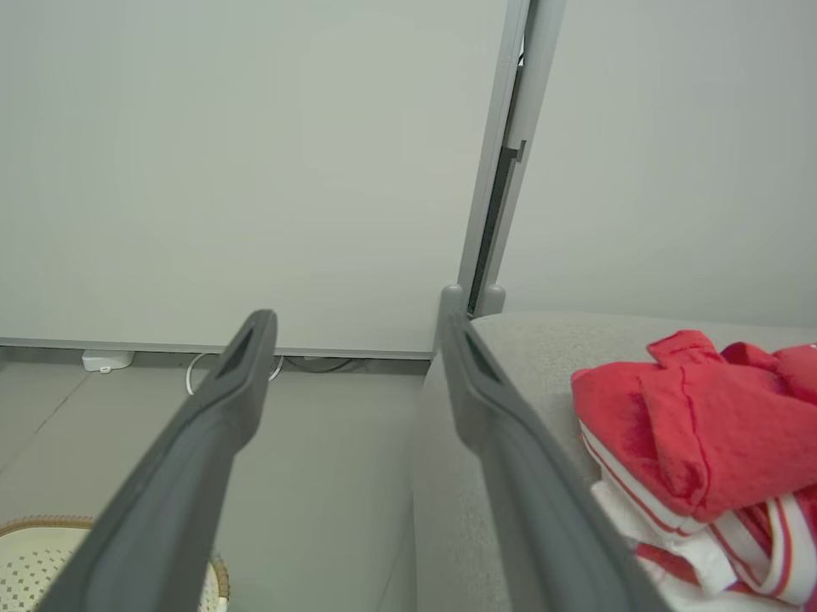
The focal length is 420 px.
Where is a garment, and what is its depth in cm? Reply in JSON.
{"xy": [749, 439], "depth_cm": 19.8}
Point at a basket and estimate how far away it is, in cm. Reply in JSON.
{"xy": [3, 568], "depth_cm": 43.1}
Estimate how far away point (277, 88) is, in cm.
60.2
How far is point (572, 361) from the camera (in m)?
0.40
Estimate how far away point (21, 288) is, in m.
0.77
